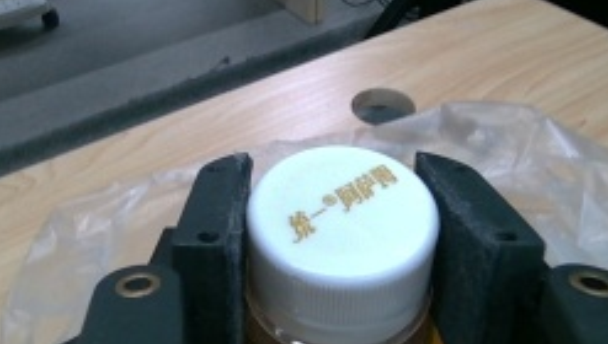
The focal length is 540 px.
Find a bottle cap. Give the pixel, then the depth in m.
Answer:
[343, 229], 0.079 m

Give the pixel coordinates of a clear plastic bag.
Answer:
[604,205]

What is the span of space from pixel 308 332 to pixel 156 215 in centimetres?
17.8

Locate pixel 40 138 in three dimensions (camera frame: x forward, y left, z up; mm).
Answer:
(1292, 656, 83)

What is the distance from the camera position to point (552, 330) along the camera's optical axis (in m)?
0.065

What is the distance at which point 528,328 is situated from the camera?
0.240 ft

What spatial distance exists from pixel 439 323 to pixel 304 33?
162.3 cm

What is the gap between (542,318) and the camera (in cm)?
6.9

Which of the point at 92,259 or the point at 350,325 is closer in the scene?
the point at 350,325

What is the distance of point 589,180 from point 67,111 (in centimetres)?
134.6

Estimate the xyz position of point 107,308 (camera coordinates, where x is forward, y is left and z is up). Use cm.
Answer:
(6.2, 2.3, -1.6)

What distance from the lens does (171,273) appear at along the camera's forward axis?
0.069m

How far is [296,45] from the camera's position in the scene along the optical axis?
159.9 cm

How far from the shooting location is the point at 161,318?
0.198 feet

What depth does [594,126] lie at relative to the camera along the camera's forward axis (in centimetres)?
40.4

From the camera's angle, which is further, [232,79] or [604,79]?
[232,79]

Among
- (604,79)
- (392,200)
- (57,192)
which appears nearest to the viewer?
(392,200)

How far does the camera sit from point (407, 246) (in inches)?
3.03
